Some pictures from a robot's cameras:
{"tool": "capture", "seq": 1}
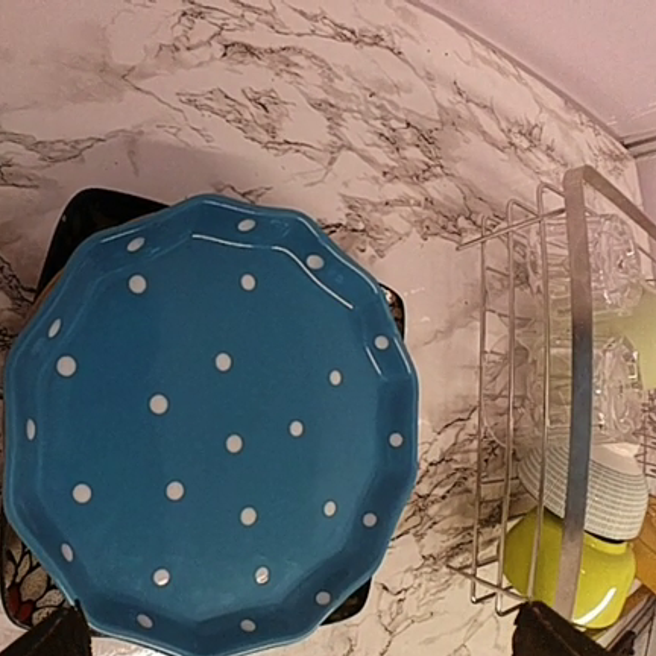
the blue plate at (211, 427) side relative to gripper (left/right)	Left
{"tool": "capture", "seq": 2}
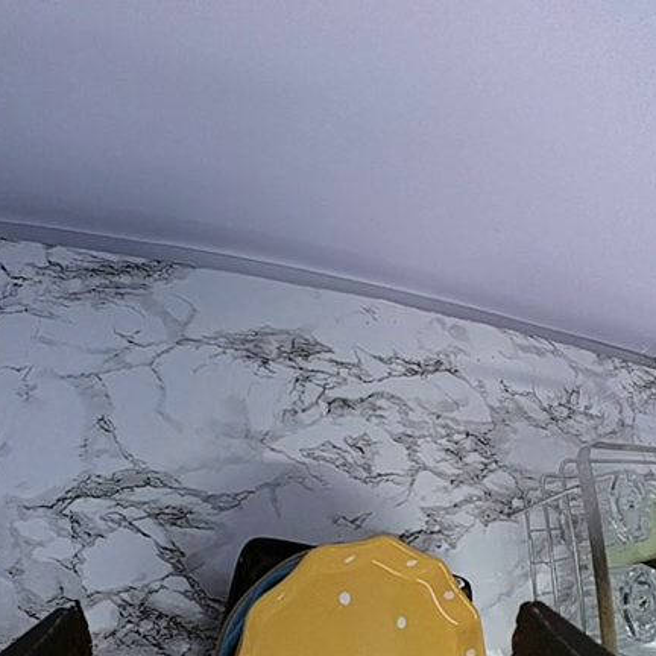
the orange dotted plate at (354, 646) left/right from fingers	Right 3.4 centimeters
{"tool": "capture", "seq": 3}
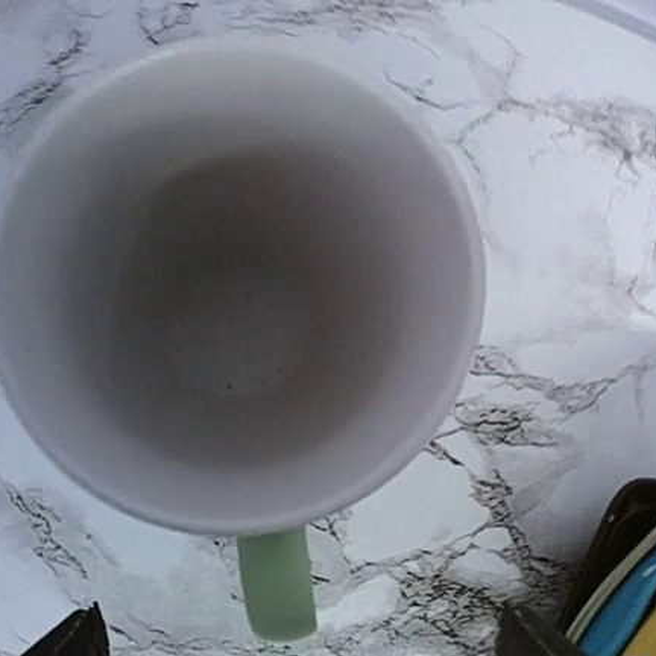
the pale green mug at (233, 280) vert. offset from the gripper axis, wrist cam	Up 4.8 centimeters
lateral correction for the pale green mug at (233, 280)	Left
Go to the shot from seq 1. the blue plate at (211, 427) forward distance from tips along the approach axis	12.0 centimeters
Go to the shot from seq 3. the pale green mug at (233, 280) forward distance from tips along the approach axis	9.8 centimeters
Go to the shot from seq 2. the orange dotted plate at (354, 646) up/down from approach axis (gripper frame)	Down 17.6 centimeters
